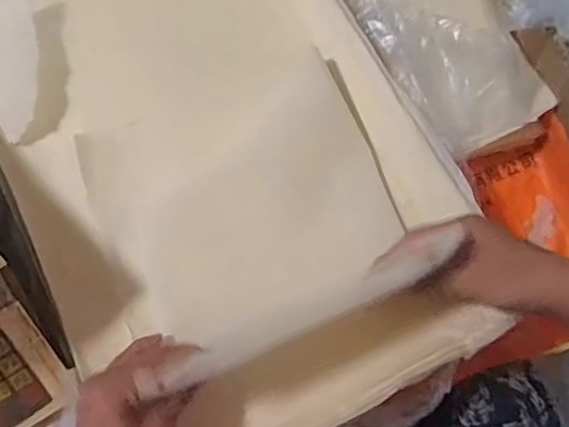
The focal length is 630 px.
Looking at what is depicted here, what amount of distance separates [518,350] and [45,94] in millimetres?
512

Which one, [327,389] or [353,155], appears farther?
[353,155]

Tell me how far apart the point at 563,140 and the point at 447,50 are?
13.2 cm

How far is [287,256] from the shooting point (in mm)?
532

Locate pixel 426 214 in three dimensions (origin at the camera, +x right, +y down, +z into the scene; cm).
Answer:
(11.7, 0.0, 52.6)

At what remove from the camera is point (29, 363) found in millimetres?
457

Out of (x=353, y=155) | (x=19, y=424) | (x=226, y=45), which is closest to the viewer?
(x=19, y=424)

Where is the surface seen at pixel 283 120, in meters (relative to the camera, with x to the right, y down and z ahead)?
(-0.001, -0.081, 0.543)

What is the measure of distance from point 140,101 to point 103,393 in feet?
0.913

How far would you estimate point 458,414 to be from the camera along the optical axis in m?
0.581

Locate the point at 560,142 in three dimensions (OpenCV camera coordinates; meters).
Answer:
(0.248, -0.064, 0.581)

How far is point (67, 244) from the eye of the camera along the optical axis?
507mm

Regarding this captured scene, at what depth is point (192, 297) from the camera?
0.505 m

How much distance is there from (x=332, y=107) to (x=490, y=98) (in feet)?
0.480

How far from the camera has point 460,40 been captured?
555 mm

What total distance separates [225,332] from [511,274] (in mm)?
220

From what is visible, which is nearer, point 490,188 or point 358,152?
point 358,152

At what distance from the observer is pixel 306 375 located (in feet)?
1.603

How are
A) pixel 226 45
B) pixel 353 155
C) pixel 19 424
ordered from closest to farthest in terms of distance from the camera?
pixel 19 424
pixel 353 155
pixel 226 45

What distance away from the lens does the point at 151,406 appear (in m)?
0.399

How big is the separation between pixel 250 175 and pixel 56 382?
228 mm

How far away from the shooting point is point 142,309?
497 millimetres
